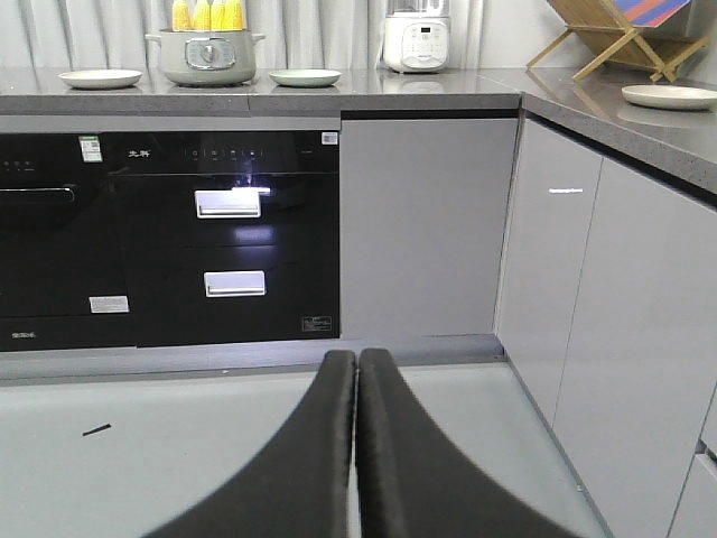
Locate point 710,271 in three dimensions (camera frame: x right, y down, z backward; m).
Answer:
(0.474, 0.028, -0.752)

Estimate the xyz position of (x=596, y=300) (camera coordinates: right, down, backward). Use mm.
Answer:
(464, 97, -1083)

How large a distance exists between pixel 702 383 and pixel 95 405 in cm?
145.2

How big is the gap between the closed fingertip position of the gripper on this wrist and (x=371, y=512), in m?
0.034

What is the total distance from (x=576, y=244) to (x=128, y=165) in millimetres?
1079

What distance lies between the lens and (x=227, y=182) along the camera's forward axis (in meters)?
1.443

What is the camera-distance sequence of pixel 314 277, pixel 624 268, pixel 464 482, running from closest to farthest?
pixel 464 482 < pixel 624 268 < pixel 314 277

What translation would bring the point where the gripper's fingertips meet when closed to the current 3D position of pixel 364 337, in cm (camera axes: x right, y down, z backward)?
(2.1, 22.9, -152.7)

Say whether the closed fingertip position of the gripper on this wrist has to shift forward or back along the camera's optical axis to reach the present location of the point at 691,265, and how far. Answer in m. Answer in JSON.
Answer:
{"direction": "forward", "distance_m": 0.656}

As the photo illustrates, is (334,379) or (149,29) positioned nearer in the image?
(334,379)

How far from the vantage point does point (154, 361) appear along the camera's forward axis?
1.649 meters

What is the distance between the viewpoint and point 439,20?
1728 millimetres

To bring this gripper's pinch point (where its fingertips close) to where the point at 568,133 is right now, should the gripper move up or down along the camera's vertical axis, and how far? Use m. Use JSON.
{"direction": "up", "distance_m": 0.282}

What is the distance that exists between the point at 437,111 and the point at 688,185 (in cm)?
70.4

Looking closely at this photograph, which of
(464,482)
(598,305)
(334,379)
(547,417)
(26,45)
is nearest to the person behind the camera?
(464,482)

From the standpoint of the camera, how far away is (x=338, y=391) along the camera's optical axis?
101 millimetres

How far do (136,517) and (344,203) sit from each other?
87.6 centimetres

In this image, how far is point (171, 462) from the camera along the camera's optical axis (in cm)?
134.7

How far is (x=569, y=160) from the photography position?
1177mm

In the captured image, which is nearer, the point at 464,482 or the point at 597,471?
the point at 464,482

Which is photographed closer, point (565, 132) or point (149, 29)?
point (565, 132)

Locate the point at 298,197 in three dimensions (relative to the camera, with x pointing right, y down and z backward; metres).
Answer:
(-0.158, -0.142, -1.478)

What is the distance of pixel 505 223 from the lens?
155.2 cm

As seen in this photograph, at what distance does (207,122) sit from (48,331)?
76.3cm

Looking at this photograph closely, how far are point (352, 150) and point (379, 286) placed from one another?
0.397 metres

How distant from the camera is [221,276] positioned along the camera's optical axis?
1.552 meters

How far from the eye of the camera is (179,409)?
1.527m
